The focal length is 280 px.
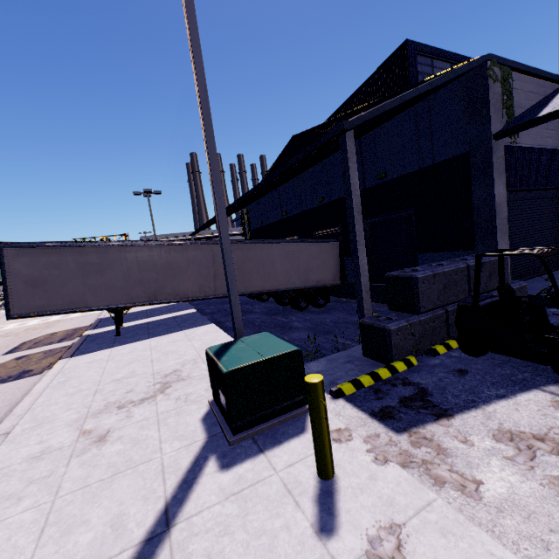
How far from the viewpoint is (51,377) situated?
7.86 metres

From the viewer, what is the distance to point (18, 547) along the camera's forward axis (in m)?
2.92

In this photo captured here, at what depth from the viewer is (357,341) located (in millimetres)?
9016

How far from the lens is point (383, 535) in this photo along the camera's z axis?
8.34 feet

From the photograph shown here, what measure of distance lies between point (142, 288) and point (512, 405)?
41.0 feet

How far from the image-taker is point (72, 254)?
11086 mm

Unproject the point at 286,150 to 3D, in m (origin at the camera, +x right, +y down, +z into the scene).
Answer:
(0.54, -9.46, 20.52)

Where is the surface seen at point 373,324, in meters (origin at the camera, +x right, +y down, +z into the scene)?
(2.20, 1.05, 6.55)

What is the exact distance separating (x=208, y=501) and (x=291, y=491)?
0.94m

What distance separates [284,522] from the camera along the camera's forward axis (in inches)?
110

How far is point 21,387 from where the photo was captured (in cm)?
824

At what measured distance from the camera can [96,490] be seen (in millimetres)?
3543

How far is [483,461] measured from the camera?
3.36 meters

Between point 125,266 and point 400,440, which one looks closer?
point 400,440

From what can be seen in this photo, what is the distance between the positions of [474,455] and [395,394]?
161 centimetres

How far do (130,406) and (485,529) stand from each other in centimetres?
577

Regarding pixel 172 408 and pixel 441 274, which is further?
pixel 441 274

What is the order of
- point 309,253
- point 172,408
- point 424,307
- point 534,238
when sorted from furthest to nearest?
point 309,253, point 534,238, point 424,307, point 172,408

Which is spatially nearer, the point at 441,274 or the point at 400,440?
the point at 400,440

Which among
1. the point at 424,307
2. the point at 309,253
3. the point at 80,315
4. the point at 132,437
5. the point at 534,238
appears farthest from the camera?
the point at 80,315

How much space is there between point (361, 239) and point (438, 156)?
670 centimetres

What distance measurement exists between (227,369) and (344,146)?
19.0 feet

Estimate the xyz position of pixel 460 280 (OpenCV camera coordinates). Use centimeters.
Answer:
(466, 3, 719)
